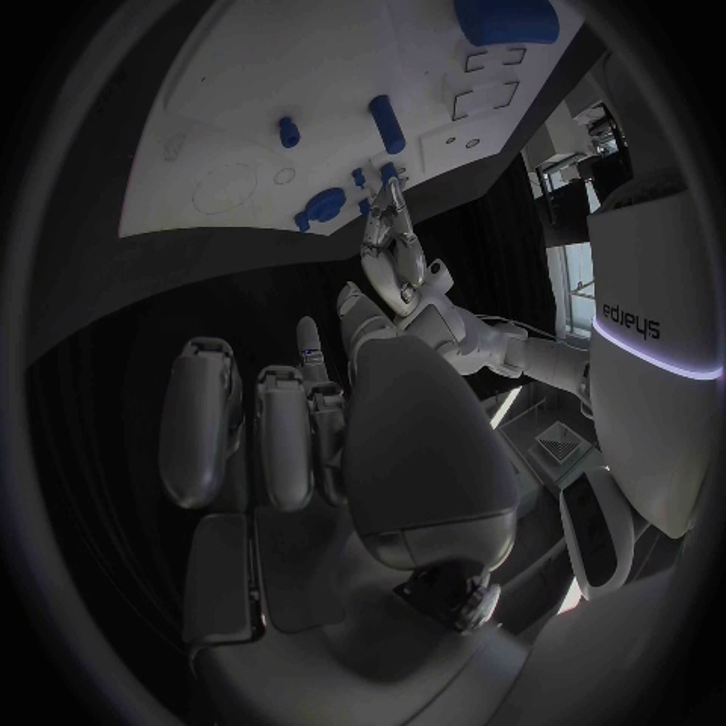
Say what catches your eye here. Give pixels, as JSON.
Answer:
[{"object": "white panel", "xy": [654, 310]}]

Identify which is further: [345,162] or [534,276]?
[534,276]

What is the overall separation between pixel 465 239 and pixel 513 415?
190.7cm

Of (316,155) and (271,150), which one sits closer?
(271,150)

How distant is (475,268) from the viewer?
45.68 inches

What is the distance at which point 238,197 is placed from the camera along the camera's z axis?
15.9cm

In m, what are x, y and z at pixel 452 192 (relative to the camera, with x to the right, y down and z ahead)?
(0.257, -0.369, 0.447)

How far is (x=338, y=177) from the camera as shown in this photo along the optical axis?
219mm

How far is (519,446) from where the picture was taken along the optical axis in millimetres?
1790

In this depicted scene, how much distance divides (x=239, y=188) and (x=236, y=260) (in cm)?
18.1

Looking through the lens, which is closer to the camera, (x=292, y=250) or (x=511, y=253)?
(x=292, y=250)

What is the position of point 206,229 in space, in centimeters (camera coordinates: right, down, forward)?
(-17.2, -12.0, 17.1)

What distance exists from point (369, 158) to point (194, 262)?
10.24 inches

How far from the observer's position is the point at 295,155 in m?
0.132

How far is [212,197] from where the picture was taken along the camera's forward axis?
0.135 meters

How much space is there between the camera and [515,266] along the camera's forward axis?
3.611 ft

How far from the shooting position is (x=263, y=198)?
0.613 ft

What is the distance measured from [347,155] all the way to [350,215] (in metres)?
0.192
